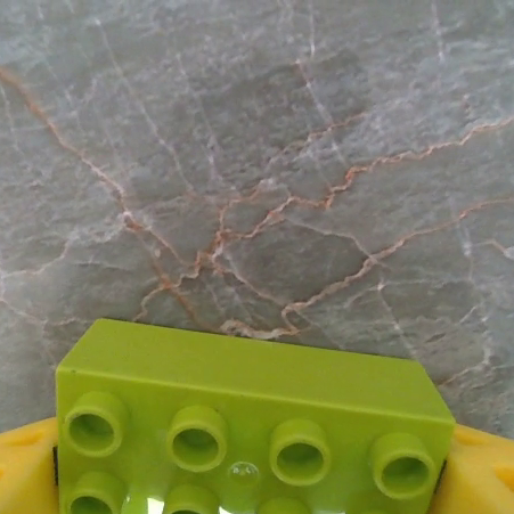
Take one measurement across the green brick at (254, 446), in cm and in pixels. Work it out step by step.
Physical span ≈ 6.2 cm
Endpoints: (59, 420), (439, 472)
Apparent span = √((439 - 59)² + (472 - 420)²) = 384 px
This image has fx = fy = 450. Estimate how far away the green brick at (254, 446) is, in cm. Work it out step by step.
Distance from the camera = focal length · physical span / apparent span = 450 · 6.2 / 384 = 7.3 cm
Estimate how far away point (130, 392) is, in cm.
7.1
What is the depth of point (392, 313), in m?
0.084
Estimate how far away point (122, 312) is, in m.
0.087
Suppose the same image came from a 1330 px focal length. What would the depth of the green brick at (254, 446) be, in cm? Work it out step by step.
Distance from the camera = focal length · physical span / apparent span = 1330 · 6.2 / 384 = 21.5 cm
